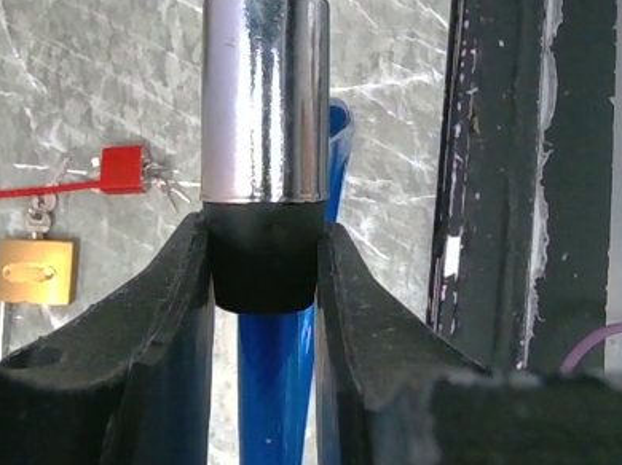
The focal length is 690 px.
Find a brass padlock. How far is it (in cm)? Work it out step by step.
Pixel: (34, 261)
Opposite edges: (33, 302), (35, 239)
Size in pixels = √((35 − 33)² + (302 − 239)²) = 63 px
Real size ≈ 4.5 cm
Distance from the camera = focal length × real size / size in pixels = 690 × 4.5 / 63 = 49.3 cm
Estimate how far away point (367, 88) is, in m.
0.522
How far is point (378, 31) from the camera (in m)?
0.528
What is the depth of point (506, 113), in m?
0.516
